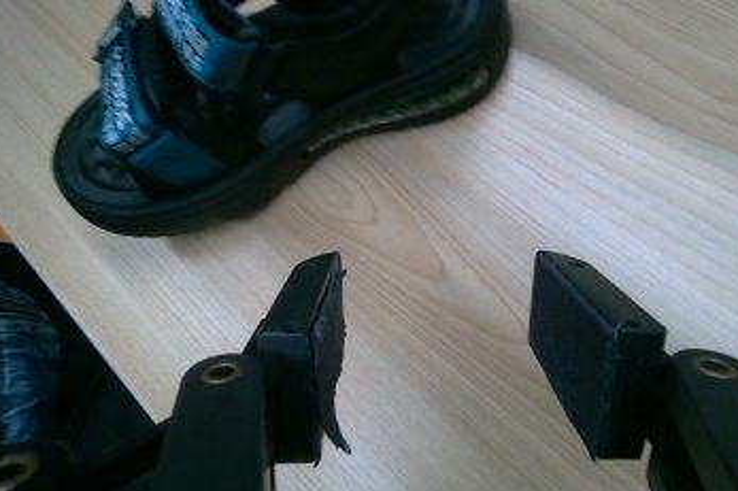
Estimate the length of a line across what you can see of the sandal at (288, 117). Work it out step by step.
Actual size ≈ 15.2 cm
Edges: (71, 117), (445, 117)
Apparent size = 445 - 71 = 374 px
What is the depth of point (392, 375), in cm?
17.1
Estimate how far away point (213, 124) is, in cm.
16.4
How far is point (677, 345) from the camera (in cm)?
15.7
